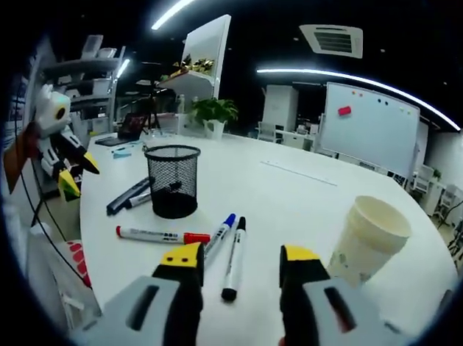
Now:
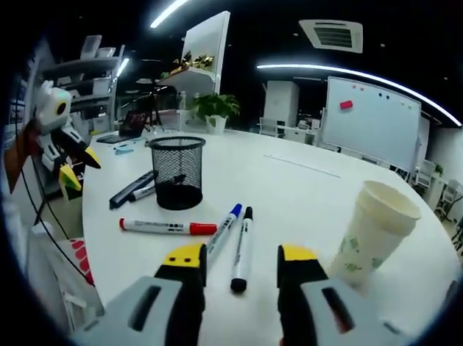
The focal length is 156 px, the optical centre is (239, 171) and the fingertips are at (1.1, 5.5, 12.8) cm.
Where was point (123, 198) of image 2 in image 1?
[120, 205]
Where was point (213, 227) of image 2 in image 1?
[206, 237]
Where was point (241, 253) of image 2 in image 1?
[232, 264]
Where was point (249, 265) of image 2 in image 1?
[240, 276]
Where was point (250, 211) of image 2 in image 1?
[243, 222]
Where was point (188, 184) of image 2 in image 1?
[183, 193]
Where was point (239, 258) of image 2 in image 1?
[230, 269]
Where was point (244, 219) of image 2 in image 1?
[237, 229]
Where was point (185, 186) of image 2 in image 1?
[180, 194]
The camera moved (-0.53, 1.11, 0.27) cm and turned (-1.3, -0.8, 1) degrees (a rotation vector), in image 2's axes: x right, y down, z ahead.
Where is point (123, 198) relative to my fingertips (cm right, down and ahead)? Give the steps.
In image 1: (120, 205)
Lens distortion: too large to triangulate
Depth by eye ≈ 20.1 cm
Right of the camera ≈ -19.3 cm
Down from the camera ≈ 4.5 cm
From the fingertips = (right, down, depth) - fingertips = (-19.3, 4.5, 20.1) - (1.1, 5.5, 12.8) = (-20.4, -1.0, 7.3) cm
Between the fingers? no
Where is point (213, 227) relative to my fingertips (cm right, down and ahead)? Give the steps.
In image 1: (206, 237)
Lens distortion: small
Without the rotation = (206, 237) rotated by (1.3, 0.8, -1) degrees = (210, 233)
Shift in y = 233 - 227 = 6 px, too small to triangulate
Depth by eye ≈ 17.7 cm
Right of the camera ≈ -3.2 cm
Down from the camera ≈ 6.8 cm
From the fingertips = (right, down, depth) - fingertips = (-3.2, 6.8, 17.7) - (1.1, 5.5, 12.8) = (-4.3, 1.3, 4.9) cm
Between the fingers? no
